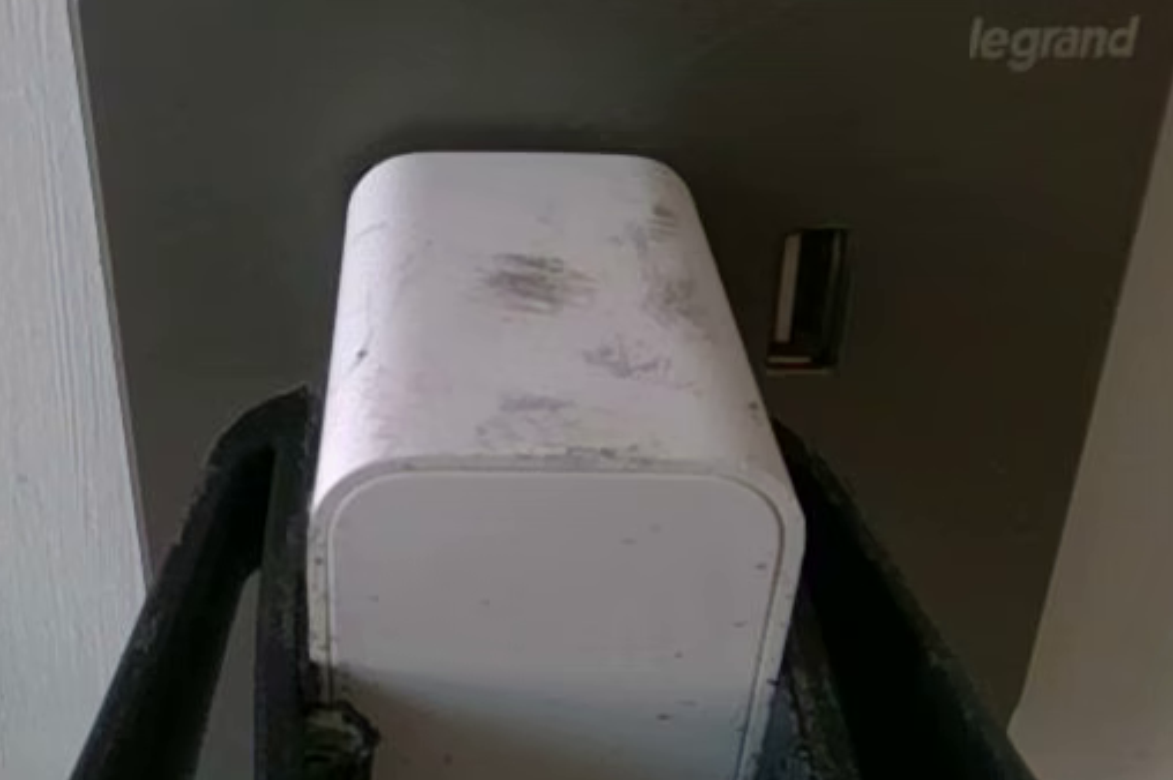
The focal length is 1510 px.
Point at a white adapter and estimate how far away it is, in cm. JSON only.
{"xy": [553, 631], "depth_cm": 8.6}
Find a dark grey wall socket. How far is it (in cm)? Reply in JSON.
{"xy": [980, 264], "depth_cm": 11.5}
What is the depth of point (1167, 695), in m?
0.150
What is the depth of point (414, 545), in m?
0.084
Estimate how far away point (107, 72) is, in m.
0.112
